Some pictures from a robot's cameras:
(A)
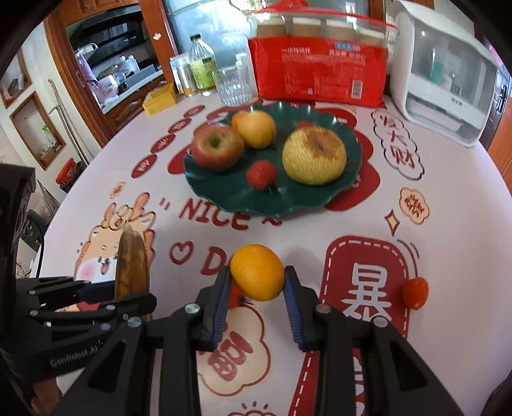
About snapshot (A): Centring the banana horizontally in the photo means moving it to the right.
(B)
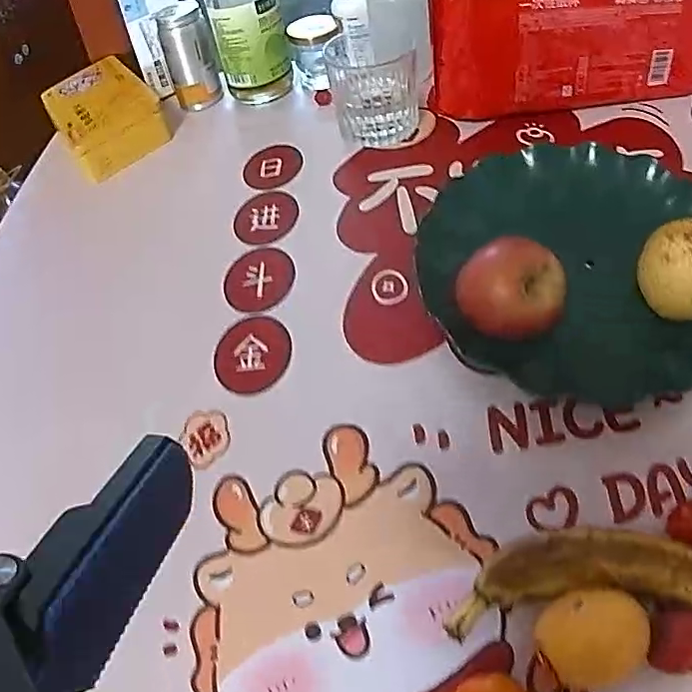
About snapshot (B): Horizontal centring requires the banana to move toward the left.
